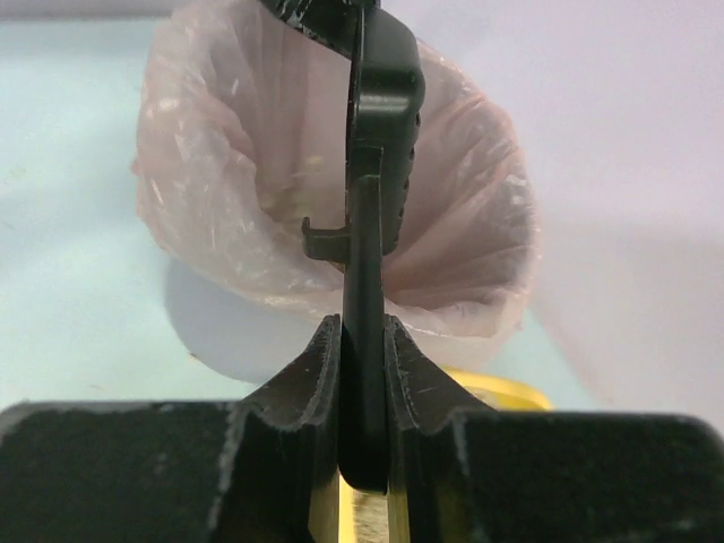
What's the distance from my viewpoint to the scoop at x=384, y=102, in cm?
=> 17.2
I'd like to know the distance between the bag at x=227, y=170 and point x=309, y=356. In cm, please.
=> 12.7
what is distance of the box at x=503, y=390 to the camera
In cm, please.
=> 38.4
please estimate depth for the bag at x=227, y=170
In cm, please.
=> 20.1
